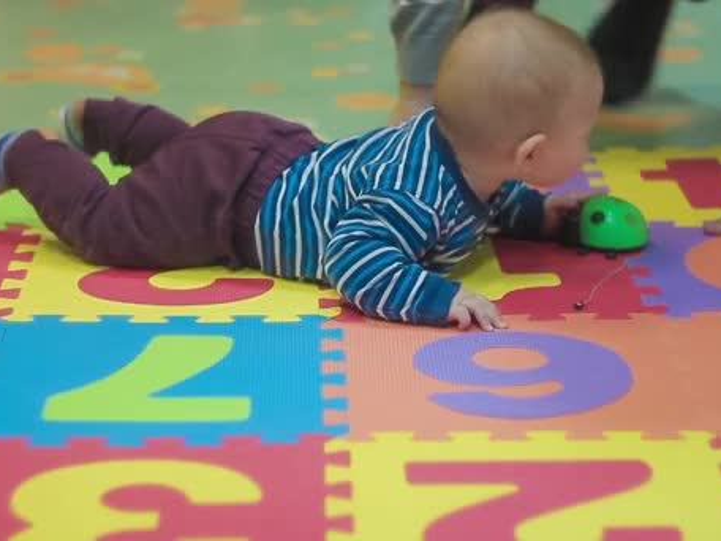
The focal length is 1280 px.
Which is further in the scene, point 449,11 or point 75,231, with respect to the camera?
point 449,11

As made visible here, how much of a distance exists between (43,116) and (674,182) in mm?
795

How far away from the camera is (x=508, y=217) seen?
1322 mm

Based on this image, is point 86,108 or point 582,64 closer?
point 582,64

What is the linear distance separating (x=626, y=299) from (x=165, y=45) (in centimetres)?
99

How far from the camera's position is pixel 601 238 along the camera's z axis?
4.21 ft

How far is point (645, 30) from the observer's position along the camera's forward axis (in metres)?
1.74

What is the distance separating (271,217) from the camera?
1203 millimetres

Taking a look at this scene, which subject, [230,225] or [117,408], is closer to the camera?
[117,408]

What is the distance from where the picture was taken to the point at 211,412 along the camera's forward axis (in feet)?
3.27

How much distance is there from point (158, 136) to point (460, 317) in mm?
410

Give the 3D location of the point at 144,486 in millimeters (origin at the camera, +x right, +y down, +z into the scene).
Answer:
(-152, 152, 905)

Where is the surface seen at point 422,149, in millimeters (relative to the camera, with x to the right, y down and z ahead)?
(57, -110, 1168)

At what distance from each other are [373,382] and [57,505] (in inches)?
11.0

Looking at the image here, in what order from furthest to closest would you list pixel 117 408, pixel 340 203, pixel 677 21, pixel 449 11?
pixel 677 21
pixel 449 11
pixel 340 203
pixel 117 408

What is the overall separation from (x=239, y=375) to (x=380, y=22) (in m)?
1.12

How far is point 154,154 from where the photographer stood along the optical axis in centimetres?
130

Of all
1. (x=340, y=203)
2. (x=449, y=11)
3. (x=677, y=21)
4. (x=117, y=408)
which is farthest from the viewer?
(x=677, y=21)

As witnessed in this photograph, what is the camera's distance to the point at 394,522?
2.85ft

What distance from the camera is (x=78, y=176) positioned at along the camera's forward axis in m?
1.26

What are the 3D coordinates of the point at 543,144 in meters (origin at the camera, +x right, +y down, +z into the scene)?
(0.16, -0.11, 1.15)

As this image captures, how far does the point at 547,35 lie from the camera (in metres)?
1.11

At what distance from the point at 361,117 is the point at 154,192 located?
19.3 inches
